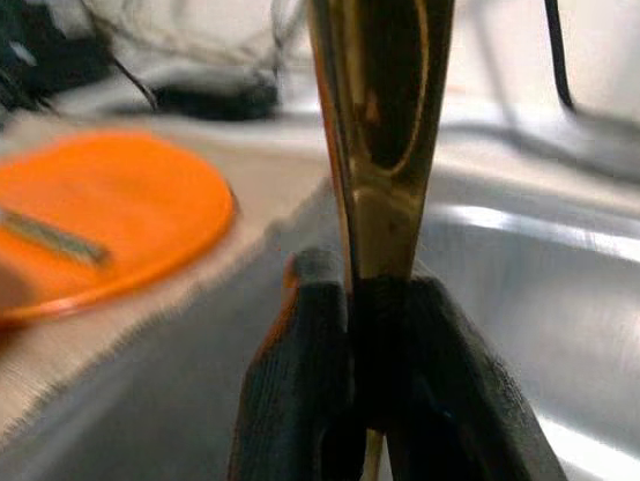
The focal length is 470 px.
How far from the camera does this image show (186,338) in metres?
0.228

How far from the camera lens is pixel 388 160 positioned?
0.195ft

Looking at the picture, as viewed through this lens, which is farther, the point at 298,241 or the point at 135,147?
the point at 135,147

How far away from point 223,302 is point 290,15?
297 mm

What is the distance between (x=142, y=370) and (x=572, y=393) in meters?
0.281

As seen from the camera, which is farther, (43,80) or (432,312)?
(43,80)

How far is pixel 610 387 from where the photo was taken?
11.92 inches

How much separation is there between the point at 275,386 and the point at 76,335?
0.174 metres

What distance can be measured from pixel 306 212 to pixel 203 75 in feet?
0.837

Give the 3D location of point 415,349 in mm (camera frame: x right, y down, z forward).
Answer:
(14, 16, 67)

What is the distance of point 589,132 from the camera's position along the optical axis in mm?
332

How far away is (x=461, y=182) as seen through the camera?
1.073 feet

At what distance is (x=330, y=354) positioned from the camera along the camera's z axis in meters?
0.064

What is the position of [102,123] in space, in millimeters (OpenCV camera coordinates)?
(-201, -109, 421)

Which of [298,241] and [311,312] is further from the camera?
[298,241]

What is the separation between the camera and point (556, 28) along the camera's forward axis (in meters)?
0.313

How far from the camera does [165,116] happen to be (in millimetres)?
446

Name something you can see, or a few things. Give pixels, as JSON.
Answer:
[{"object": "gold-coloured utensil", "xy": [381, 94]}]
